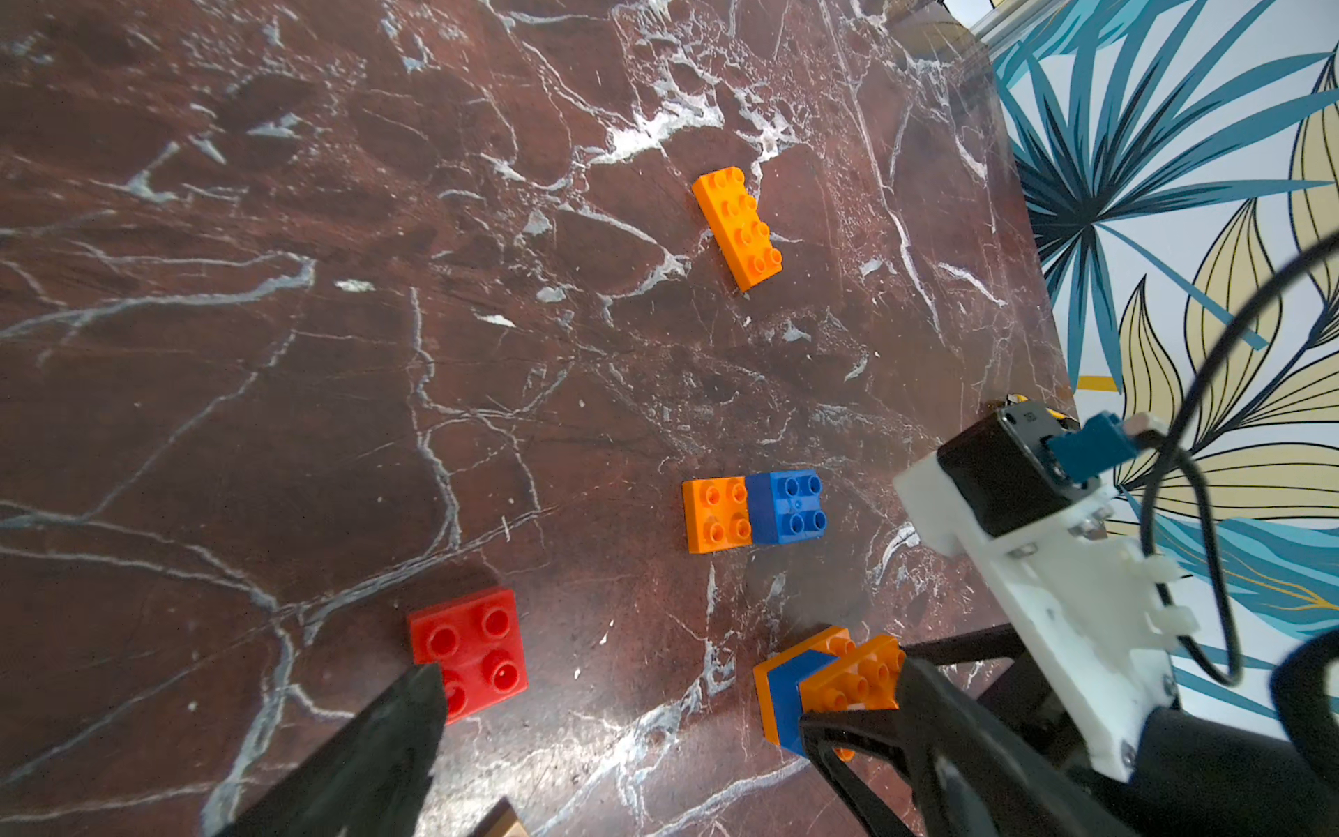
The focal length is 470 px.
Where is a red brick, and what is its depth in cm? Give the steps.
Position in the image: (472, 651)
Edge pixels: (456, 600), (488, 706)
Size in pixels = √((488 - 456)² + (706 - 600)²) = 111 px
Actual size ≈ 3.3 cm
Distance = focal length · actual size / size in pixels = 470 · 3.3 / 111 = 14.0 cm
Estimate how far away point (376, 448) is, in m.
0.164
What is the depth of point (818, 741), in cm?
19.0
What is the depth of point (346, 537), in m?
0.155
